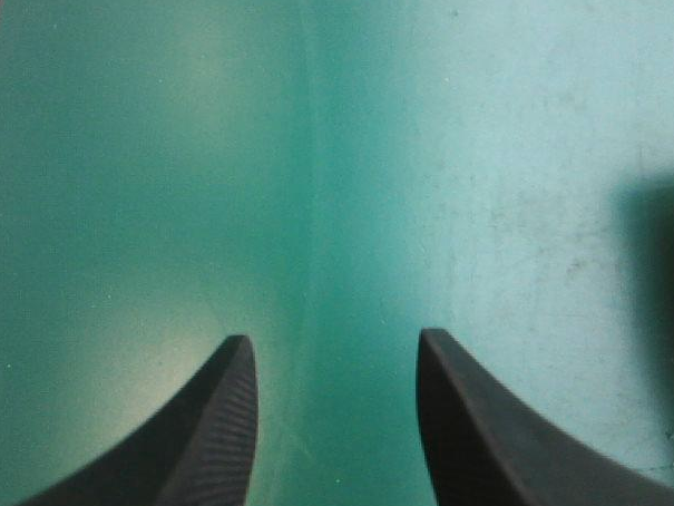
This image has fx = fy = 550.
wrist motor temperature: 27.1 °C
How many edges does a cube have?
12 edges
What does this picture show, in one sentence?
It shows two dark gripper fingers in front of a speckled teal-green surface, with a dark blurred patch at the right edge.
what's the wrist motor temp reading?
27.1 °C
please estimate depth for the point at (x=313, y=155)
28.6 centimetres, roughly.
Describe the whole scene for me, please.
A smooth teal-green surface fills nearly the whole view, with paler glare on it and some small specks and scuffs. Two dark, blurry gripper fingers reach in from the bottom edge. There's also a dark, blurred shape or shadow at the right edge.
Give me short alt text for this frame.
Gripper fingers over a scuffed teal surface
